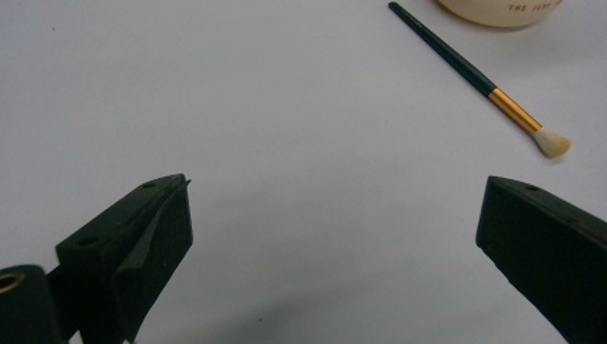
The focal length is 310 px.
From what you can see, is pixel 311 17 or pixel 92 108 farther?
pixel 311 17

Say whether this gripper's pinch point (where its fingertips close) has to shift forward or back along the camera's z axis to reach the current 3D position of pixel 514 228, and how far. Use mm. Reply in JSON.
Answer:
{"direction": "back", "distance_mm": 31}

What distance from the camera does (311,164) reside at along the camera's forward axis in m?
0.16

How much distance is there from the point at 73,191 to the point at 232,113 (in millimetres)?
87

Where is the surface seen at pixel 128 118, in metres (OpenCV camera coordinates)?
(-0.096, -0.029, 0.170)

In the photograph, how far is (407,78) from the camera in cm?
20.4

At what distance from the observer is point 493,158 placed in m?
0.17

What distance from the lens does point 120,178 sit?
0.496ft

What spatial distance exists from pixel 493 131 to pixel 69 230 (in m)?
0.23

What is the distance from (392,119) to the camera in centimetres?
18.4

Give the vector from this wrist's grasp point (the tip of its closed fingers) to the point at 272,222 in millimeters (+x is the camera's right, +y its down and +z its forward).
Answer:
(-25, 17, 33)

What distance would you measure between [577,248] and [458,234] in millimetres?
88

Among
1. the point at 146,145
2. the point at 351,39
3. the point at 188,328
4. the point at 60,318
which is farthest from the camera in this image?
the point at 351,39

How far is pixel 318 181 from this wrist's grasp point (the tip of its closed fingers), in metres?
0.05

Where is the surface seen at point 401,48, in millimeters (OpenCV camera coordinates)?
(71, -88, 219)

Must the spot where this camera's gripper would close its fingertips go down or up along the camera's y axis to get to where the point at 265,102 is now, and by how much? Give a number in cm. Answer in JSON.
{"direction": "up", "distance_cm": 4.8}

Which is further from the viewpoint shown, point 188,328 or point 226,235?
point 226,235

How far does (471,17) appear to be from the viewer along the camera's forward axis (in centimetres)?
23.2

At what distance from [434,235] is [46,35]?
0.868ft

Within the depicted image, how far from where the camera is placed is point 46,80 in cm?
18.0

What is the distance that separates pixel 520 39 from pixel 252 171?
22.7 cm

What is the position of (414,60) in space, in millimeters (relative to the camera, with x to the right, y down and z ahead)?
(77, -76, 213)

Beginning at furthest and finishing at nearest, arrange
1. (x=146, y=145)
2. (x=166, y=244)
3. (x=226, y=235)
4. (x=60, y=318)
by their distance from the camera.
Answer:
1. (x=146, y=145)
2. (x=226, y=235)
3. (x=166, y=244)
4. (x=60, y=318)

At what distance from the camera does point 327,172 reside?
0.531 ft

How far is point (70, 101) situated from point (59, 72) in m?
0.03

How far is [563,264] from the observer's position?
6.8 cm

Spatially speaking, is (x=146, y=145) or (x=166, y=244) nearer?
(x=166, y=244)
